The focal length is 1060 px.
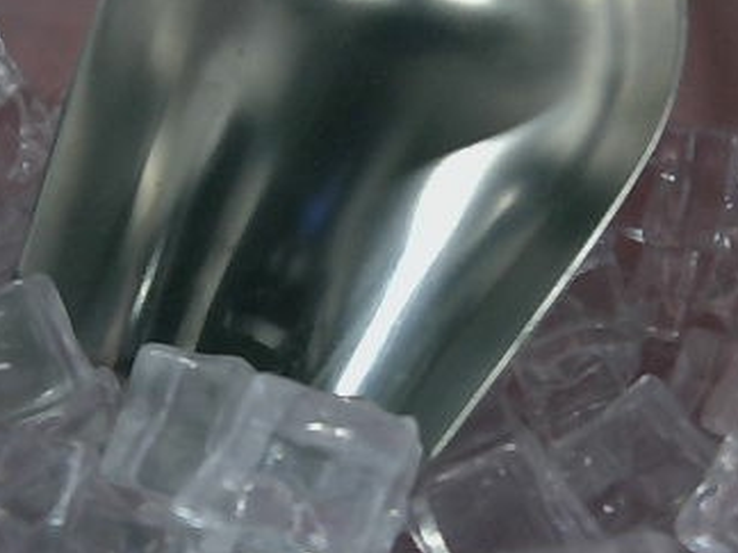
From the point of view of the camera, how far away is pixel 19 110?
8.78 inches

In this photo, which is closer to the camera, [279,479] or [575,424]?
[279,479]

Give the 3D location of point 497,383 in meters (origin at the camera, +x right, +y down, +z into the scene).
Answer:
(0.022, 0.018, 0.182)

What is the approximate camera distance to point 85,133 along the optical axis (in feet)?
0.631

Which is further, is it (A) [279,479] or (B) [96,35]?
(B) [96,35]

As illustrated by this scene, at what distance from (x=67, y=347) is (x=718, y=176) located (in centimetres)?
13.1

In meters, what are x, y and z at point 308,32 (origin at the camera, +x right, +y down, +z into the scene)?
(-0.011, -0.043, 0.186)

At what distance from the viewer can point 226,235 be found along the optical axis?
186 mm

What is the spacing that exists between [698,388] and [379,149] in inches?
3.03

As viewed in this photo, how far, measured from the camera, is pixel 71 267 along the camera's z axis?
0.624 feet

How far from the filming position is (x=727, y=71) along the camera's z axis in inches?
8.76

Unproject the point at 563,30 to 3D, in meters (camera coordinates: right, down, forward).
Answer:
(0.034, -0.043, 0.186)

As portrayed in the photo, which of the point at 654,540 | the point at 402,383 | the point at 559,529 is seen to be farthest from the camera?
the point at 402,383

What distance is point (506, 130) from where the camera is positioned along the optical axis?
185 mm

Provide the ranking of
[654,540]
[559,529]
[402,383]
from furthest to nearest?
1. [402,383]
2. [559,529]
3. [654,540]

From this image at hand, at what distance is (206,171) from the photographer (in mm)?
186

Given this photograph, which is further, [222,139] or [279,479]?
[222,139]

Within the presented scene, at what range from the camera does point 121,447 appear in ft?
0.487

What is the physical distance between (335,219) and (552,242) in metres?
0.037

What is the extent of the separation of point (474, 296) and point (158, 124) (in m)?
0.064

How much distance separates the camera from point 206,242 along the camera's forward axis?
0.186m

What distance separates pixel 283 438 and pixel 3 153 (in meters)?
0.107

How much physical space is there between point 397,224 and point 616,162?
0.039 m
